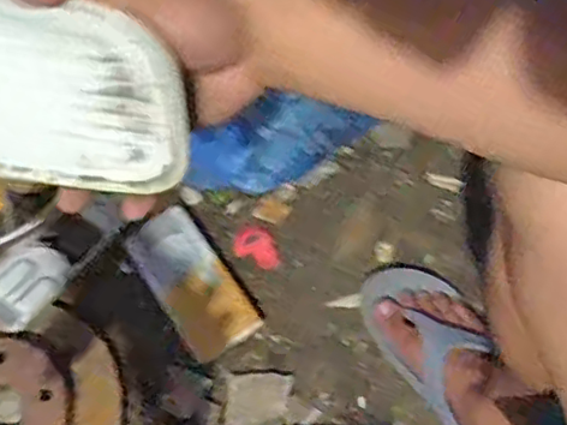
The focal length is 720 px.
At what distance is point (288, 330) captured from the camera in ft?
2.70

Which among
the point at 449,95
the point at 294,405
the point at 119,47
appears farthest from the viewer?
the point at 294,405

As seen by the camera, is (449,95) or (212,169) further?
(212,169)

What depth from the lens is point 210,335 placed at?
0.81 m

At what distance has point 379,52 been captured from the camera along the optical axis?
0.33 meters

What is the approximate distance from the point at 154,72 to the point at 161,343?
54.9 cm

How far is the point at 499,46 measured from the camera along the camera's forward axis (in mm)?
317

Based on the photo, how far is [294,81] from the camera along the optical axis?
0.35 meters

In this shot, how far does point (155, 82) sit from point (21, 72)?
0.231 feet

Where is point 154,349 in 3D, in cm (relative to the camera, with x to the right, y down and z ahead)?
(-14.5, 15.5, 81.1)

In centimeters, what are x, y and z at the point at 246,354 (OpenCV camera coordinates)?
(-4.1, 16.0, 81.3)

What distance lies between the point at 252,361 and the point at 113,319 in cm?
16.4

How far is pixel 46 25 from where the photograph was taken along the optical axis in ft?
1.01

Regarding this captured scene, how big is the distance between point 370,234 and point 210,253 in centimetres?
19.2

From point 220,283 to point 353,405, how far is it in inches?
7.84

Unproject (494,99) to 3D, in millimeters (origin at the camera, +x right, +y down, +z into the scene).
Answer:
(96, -52, 331)

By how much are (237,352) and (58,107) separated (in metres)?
0.51

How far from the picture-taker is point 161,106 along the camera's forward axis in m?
0.32

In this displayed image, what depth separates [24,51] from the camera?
32.4cm

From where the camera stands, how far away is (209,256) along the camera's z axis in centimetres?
82.4

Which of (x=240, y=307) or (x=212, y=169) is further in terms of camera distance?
(x=240, y=307)

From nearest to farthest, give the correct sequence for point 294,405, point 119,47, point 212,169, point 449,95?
point 119,47
point 449,95
point 212,169
point 294,405

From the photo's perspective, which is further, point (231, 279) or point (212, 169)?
point (231, 279)
